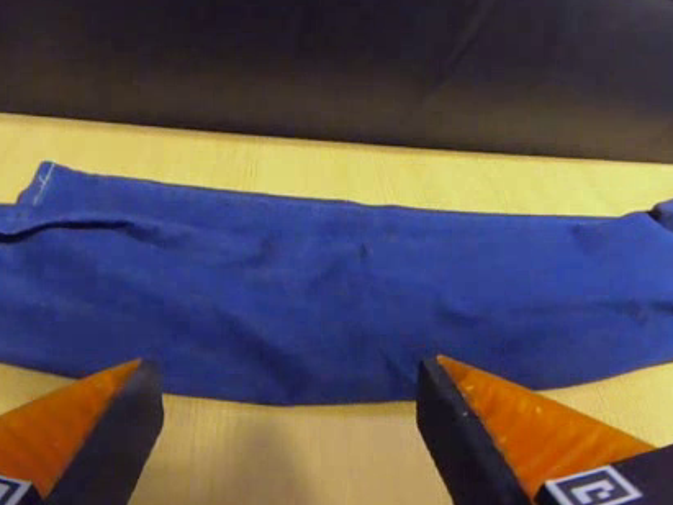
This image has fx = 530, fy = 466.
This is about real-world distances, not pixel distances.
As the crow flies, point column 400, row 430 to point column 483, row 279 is 0.167 meters.
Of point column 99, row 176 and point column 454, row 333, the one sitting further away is point column 99, row 176.
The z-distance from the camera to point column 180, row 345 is 0.312 meters.
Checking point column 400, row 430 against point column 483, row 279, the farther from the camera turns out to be point column 483, row 279.
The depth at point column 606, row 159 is 0.581 meters.
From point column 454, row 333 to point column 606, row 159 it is 0.383 meters.
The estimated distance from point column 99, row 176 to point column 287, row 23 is 0.221 meters.
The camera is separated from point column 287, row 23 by 0.379 meters.
